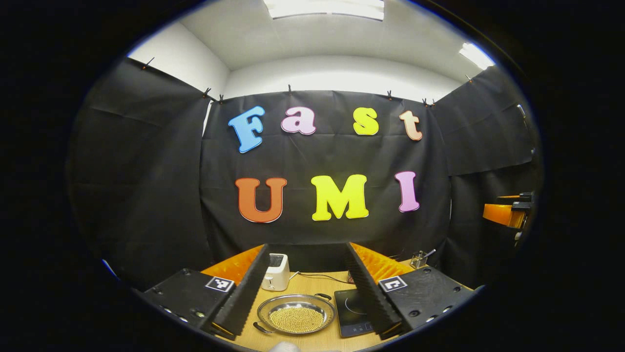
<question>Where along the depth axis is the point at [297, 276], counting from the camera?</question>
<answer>roughly 65.9 centimetres</answer>
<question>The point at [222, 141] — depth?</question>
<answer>roughly 86.9 centimetres</answer>
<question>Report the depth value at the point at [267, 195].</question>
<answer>roughly 85.1 centimetres</answer>
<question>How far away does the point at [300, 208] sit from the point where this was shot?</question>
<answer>roughly 85.0 centimetres</answer>
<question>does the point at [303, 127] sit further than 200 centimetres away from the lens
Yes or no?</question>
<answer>no</answer>
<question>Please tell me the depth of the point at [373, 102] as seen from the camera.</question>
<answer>roughly 92.1 centimetres</answer>
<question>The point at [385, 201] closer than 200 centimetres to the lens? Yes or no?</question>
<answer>yes</answer>
